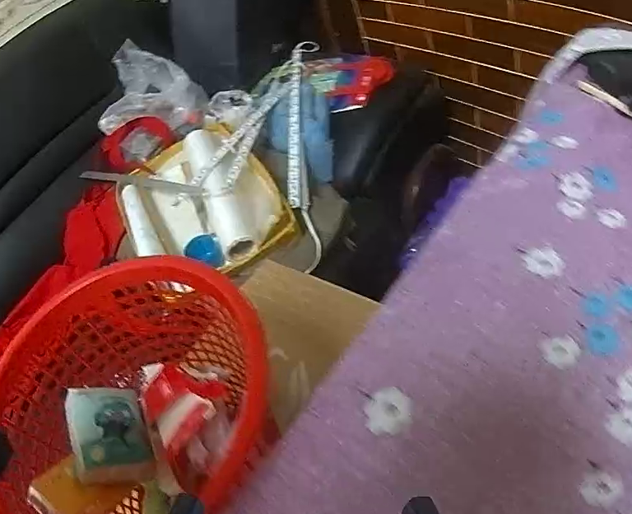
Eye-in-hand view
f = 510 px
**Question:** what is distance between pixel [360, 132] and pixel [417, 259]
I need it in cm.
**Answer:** 62.1 cm

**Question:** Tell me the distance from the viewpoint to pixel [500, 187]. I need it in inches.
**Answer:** 13.6 in

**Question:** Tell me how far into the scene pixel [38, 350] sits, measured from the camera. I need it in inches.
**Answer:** 12.4 in

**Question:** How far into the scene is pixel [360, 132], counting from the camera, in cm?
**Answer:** 90.1 cm

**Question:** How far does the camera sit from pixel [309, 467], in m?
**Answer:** 0.235 m

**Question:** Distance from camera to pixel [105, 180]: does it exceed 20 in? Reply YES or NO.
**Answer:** YES

